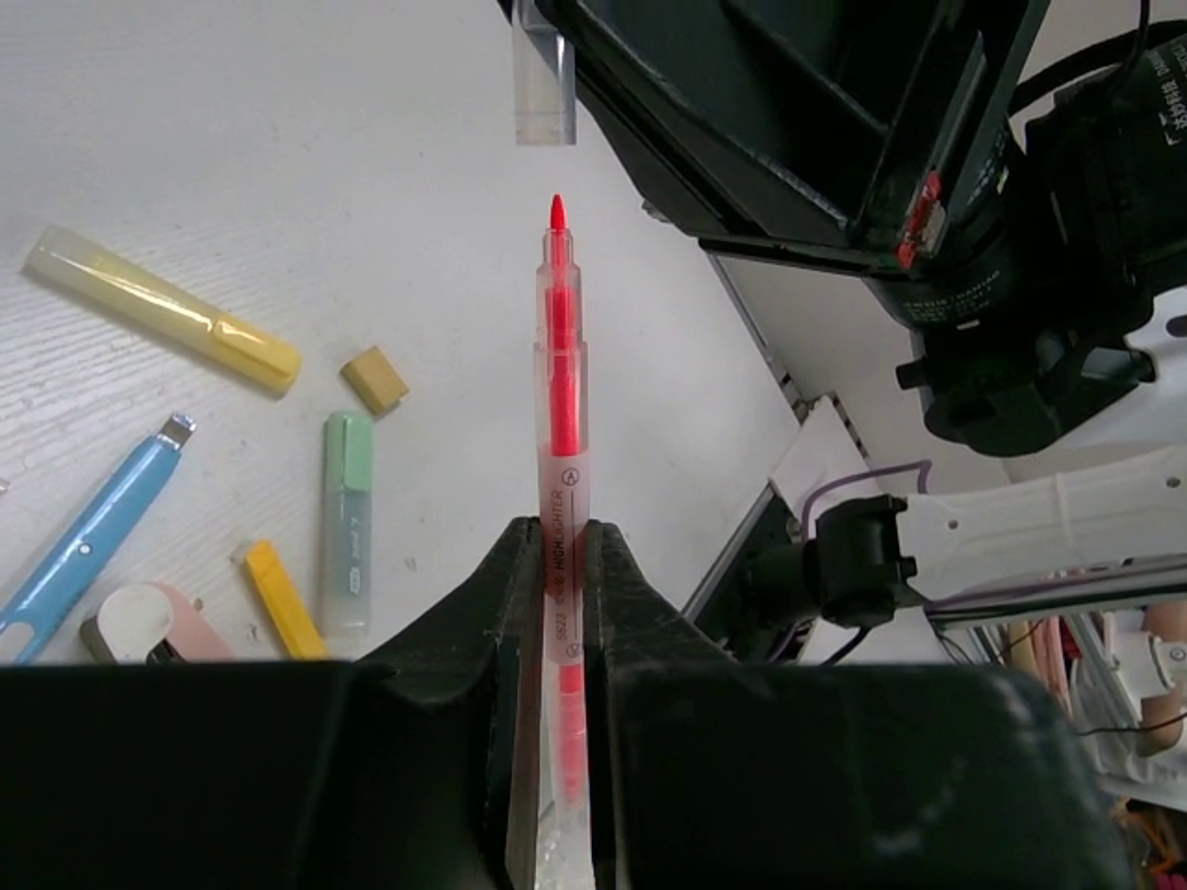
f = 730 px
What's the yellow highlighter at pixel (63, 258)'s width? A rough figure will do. 23 millimetres
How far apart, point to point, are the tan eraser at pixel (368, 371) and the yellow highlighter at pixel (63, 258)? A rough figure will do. 143 millimetres
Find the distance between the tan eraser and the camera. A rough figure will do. 400 millimetres
